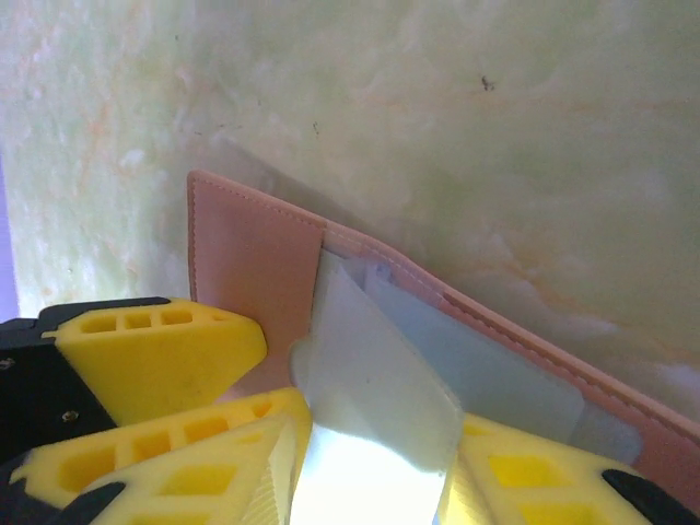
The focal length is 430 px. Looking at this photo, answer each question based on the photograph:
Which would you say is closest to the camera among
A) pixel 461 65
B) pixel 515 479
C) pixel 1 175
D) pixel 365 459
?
pixel 515 479

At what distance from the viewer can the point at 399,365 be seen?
0.110 metres

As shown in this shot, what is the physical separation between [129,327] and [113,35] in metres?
0.158

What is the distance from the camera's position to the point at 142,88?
0.642 ft

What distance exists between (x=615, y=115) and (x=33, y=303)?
483mm

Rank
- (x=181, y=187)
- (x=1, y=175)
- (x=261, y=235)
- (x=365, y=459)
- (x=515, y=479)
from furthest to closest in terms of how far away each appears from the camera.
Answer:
(x=1, y=175) > (x=181, y=187) > (x=261, y=235) > (x=365, y=459) > (x=515, y=479)

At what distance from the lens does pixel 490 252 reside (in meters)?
0.097

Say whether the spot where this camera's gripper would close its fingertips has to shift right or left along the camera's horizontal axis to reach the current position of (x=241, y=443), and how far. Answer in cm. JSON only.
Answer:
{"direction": "left", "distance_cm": 2.2}

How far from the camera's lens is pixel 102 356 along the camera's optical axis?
12.3cm

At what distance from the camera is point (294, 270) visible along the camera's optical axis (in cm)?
13.6

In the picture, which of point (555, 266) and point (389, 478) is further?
point (389, 478)

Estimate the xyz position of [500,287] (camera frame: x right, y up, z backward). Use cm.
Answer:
(3.3, -0.5, -9.6)

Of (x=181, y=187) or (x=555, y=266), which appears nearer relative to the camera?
(x=555, y=266)

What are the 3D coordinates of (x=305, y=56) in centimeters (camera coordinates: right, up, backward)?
(-1.4, 6.1, -12.5)

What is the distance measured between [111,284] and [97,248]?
2.6cm

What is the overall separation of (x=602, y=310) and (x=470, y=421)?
0.034 metres

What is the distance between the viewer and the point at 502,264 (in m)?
0.095

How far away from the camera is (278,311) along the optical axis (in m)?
0.144

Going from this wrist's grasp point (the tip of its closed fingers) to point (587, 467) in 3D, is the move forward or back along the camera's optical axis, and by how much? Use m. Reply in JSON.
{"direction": "back", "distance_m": 0.029}

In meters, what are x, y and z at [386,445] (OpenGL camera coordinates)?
(0.009, -0.047, -0.110)

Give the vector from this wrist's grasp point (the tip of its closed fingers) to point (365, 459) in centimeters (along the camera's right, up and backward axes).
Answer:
(0.2, -1.8, -2.3)

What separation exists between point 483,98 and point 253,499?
0.288 feet

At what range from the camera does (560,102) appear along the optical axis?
0.271 feet

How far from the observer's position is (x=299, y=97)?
0.425 ft

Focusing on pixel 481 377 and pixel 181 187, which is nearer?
pixel 481 377

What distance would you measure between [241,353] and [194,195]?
65 mm

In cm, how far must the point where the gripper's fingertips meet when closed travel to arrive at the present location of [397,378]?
2.0
